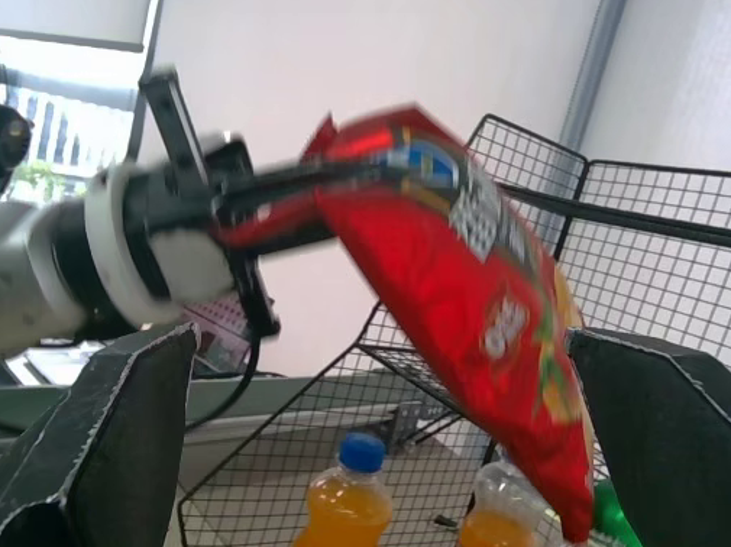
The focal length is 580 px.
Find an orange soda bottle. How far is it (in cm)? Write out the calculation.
Location: (348, 498)
Edges: (308, 511), (382, 531)
Size in the image = √((382 − 308)² + (531 − 511)²) = 77 px
True size ≈ 4.9 cm
Distance = focal length × true size ÷ size in the image = 580 × 4.9 ÷ 77 = 36.9 cm
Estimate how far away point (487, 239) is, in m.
0.205
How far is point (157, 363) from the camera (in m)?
0.082
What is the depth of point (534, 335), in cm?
20.5
